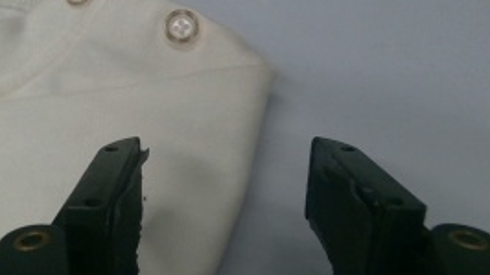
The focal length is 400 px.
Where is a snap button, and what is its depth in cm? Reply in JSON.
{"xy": [181, 19], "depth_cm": 14.0}
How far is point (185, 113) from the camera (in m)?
0.131
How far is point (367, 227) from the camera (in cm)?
7.2
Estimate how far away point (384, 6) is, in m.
0.153
